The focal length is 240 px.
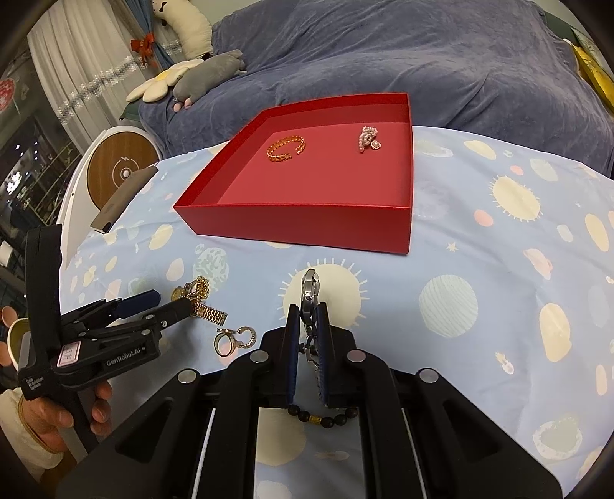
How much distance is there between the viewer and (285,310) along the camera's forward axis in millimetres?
178

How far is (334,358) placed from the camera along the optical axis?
80 mm

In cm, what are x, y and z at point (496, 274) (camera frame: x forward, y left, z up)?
(14.0, -14.8, -2.0)

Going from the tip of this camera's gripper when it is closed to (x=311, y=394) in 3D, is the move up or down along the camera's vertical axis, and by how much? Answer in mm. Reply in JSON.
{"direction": "down", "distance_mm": 58}

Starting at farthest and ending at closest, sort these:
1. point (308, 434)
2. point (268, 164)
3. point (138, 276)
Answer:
point (268, 164) > point (138, 276) > point (308, 434)

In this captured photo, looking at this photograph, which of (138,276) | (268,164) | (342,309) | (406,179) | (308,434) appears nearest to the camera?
(308,434)

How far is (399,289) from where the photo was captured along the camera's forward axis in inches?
6.38

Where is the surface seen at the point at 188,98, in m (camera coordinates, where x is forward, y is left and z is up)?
(0.889, 0.594, 0.748)

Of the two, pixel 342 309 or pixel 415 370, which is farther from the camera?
pixel 342 309

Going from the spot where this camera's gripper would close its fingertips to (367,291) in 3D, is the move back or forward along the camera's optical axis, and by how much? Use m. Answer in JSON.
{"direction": "forward", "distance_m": 0.040}

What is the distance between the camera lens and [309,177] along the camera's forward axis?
27.1 centimetres

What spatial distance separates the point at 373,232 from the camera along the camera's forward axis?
0.537ft

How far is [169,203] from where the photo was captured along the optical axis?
0.343m

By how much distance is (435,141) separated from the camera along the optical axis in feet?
0.835

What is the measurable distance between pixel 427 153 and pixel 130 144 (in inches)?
50.45

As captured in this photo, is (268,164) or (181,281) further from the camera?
(268,164)

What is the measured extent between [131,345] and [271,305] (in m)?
0.112

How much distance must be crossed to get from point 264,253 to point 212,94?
1.047m

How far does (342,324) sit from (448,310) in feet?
0.255

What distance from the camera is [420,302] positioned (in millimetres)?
152

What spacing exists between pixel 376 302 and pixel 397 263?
0.036 meters

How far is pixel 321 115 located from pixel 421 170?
19.2 centimetres

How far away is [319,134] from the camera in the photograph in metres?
0.329

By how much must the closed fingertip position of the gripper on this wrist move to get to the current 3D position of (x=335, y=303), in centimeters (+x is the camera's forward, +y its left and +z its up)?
(4.1, -2.0, -0.4)

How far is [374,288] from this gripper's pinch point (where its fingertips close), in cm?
6.3

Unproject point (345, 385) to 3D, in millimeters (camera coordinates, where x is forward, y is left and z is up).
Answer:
(68, -12, -45)

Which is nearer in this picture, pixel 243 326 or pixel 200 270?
pixel 243 326
